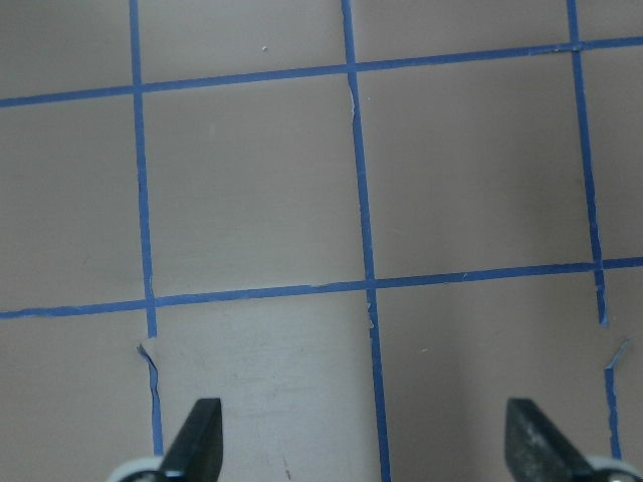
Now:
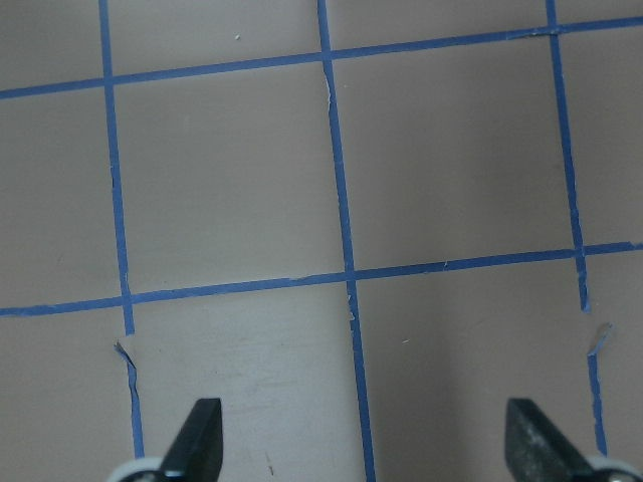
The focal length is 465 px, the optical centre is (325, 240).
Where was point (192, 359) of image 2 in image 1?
[213, 363]
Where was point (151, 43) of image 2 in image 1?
[179, 52]
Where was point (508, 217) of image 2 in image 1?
[528, 230]
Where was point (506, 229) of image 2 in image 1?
[526, 242]
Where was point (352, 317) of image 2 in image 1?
[371, 325]
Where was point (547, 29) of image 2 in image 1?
[569, 46]
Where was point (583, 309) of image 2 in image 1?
[600, 323]
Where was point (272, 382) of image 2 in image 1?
[291, 387]
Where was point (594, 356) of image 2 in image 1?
[610, 370]
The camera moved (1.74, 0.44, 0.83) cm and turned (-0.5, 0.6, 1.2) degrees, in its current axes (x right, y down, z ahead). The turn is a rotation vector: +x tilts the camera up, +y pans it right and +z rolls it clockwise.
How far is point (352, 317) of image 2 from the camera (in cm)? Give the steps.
Match in image 1: (371, 325)
Lens distortion: small
Corrected for the turn = (371, 325) rotated by (0.5, -0.6, -1.2) degrees = (368, 320)
Shift in x = 368 - 352 = 16 px
Pixels from centre = 368 - 325 = 43 px
Depth = (focal length · move right - pixels from centre · move ahead) / shift = (465 · 1.74 - 43 · 0.83) / 16 = (809.1 - 35.69) / 16 = 773.41 / 16 = 48.3 cm
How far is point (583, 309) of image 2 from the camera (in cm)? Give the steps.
Match in image 1: (600, 323)
Lens distortion: small
Corrected for the turn = (600, 323) rotated by (0.5, -0.6, -1.2) degrees = (595, 313)
Shift in x = 595 - 583 = 12 px
Pixels from centre = 595 - 325 = 270 px
Depth = (focal length · move right - pixels from centre · move ahead) / shift = (465 · 1.74 - 270 · 0.83) / 12 = (809.1 - 224.1) / 12 = 585 / 12 = 48.8 cm
